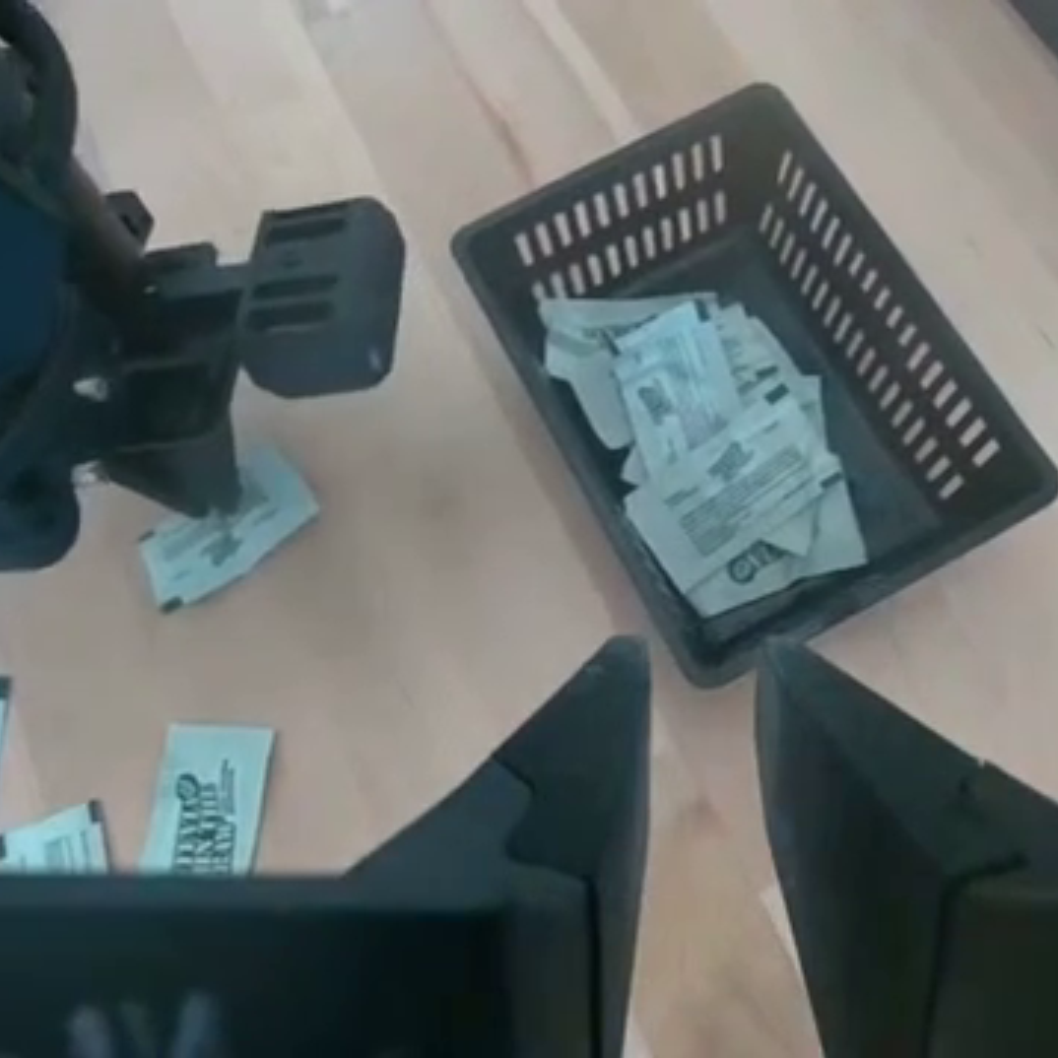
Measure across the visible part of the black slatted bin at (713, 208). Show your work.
True size ≈ 11.4 cm
Edge pixels: (571, 469), (918, 279)
Size in pixels = √((918 - 571)² + (469 - 279)²) = 396 px
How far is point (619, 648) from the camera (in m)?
0.10
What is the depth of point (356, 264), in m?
0.24
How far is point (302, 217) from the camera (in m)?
0.25
